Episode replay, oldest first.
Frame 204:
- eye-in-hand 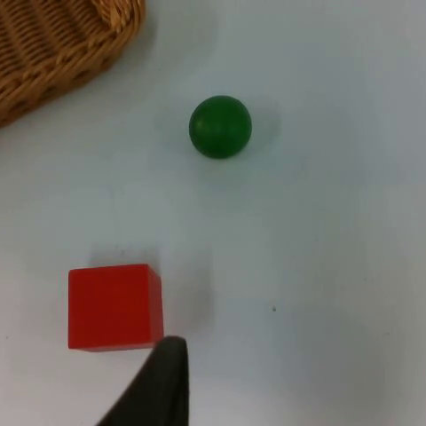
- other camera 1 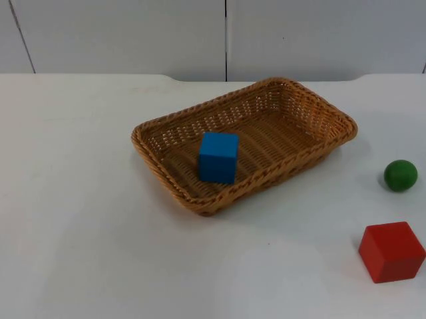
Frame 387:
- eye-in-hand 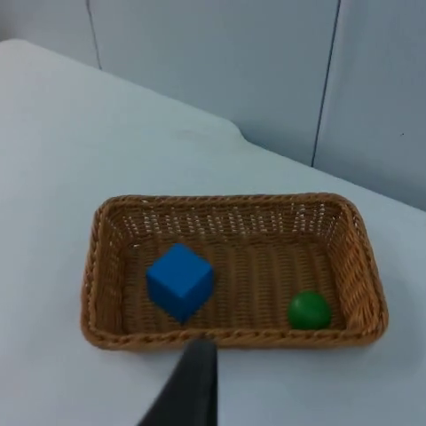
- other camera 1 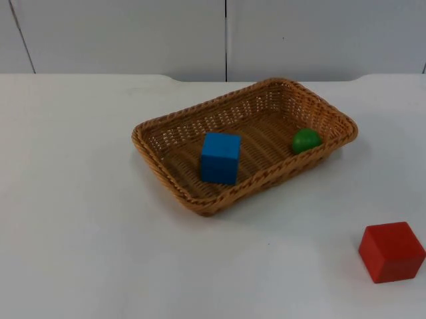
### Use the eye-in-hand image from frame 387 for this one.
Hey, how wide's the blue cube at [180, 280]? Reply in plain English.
I'd put it at 7.2 cm.

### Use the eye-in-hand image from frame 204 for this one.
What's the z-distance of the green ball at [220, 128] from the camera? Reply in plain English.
Around 35.9 cm.

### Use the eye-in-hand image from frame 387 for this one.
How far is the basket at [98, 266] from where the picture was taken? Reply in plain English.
It's about 55.7 cm away.

